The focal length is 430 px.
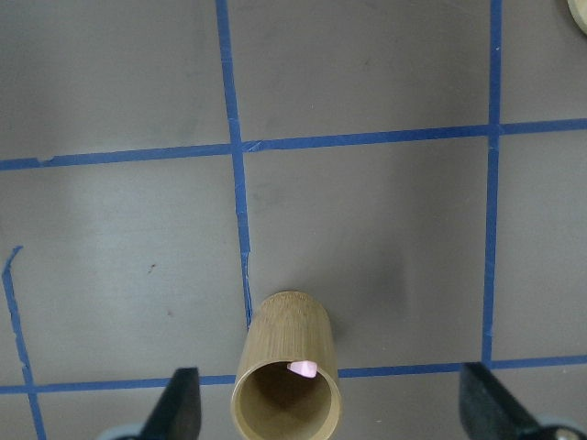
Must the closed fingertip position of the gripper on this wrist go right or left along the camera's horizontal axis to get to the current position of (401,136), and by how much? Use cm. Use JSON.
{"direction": "right", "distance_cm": 8.5}

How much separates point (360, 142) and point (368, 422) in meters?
0.294

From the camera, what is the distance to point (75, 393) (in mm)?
456

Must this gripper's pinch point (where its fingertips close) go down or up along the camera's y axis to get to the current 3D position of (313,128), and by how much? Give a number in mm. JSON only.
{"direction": "up", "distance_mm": 142}

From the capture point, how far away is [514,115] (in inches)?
15.19

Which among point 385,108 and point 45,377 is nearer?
point 385,108

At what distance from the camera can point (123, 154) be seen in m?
0.401

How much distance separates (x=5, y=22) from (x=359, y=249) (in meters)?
0.385

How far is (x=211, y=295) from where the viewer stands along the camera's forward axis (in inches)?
16.90

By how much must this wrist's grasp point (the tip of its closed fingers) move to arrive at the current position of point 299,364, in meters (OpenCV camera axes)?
(-0.009, 0.050, 0.157)

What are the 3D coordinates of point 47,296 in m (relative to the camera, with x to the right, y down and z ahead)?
(-0.253, 0.078, 0.434)

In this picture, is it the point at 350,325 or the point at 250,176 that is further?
the point at 350,325

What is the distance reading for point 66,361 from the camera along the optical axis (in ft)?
1.472

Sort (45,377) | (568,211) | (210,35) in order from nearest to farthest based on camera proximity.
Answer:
(210,35)
(568,211)
(45,377)

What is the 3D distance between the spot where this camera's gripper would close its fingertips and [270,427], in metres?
0.210

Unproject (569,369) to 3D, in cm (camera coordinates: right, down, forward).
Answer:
(28.2, 15.5, 43.7)

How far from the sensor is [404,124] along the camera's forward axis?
389 mm

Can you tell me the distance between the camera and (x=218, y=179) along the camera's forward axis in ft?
1.326

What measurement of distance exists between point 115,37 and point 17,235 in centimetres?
21.5

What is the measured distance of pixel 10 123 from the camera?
1.304ft

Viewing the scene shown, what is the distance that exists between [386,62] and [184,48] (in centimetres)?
18.0

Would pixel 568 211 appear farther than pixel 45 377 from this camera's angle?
No

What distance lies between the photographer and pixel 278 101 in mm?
388

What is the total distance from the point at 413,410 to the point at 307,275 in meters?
0.187

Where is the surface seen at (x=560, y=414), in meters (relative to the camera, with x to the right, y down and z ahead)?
(0.281, 0.207, 0.449)

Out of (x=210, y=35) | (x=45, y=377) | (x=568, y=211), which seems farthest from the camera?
(x=45, y=377)

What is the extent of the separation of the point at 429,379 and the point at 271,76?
34.0cm
